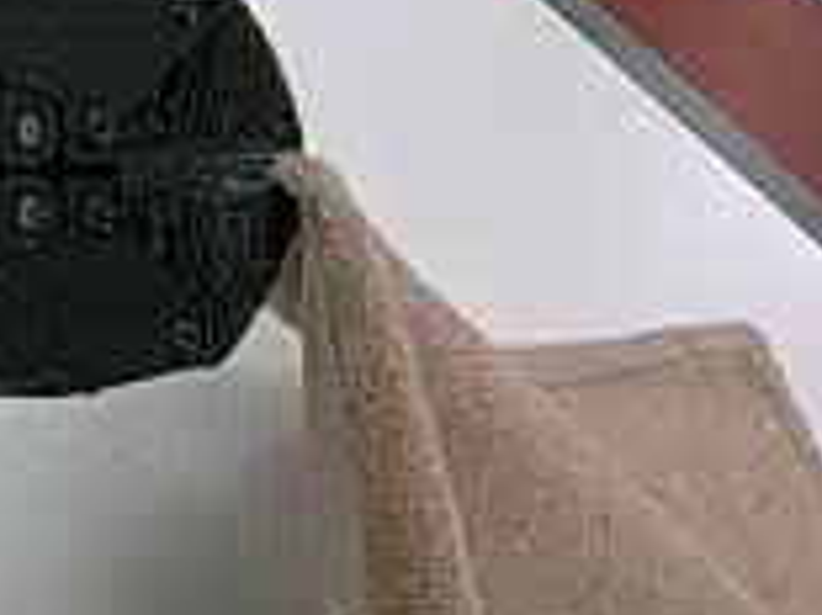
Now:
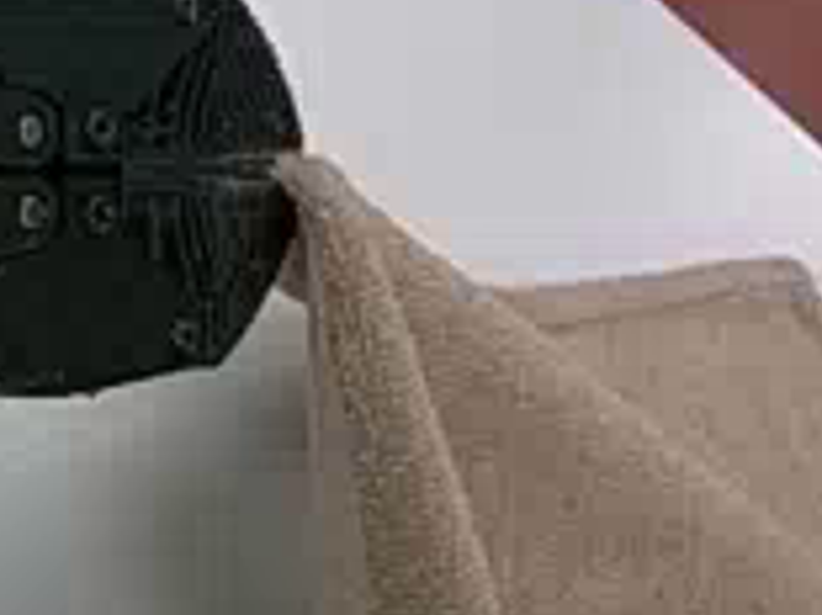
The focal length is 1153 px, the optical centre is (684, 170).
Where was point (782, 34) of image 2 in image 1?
[754, 65]
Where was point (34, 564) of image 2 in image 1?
out of view
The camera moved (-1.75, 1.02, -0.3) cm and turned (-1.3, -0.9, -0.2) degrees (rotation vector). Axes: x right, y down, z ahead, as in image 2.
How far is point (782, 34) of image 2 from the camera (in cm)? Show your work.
In image 1: (754, 65)
Lens distortion: small
Corrected for the turn = (754, 65) rotated by (1.3, 0.9, 0.2) degrees = (773, 39)
Parallax in x = 773 - 782 = -9 px, too small to triangulate
Estimated depth ~ 255.1 cm
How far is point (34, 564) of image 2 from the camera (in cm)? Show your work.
In image 1: out of view, so can't triangulate
Estimated depth ~ 22.5 cm
